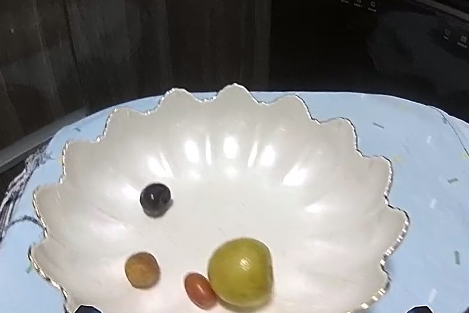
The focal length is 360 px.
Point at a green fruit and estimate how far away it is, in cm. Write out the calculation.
Location: (239, 267)
Opposite edges: (240, 238), (240, 307)
Size in pixels = 307 - 238 = 69 px
Real size ≈ 4.7 cm
Distance from the camera = focal length · real size / size in pixels = 360 · 4.7 / 69 = 24.5 cm
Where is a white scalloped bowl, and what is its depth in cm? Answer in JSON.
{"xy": [285, 179], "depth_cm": 35.1}
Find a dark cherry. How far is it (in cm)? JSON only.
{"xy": [156, 197], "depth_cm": 31.0}
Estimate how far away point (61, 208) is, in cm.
26.8
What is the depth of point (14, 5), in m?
0.368
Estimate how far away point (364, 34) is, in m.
0.550
